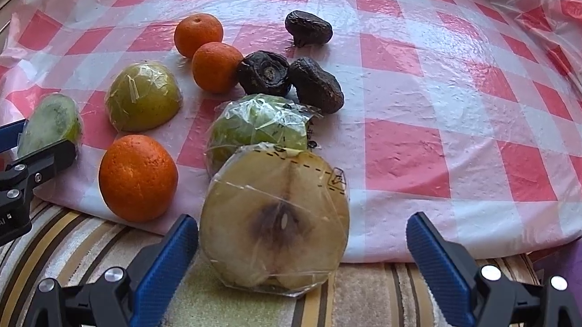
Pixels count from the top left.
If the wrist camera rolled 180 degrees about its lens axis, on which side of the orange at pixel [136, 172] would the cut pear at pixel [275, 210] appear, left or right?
left
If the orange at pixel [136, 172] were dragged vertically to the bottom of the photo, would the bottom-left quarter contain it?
yes
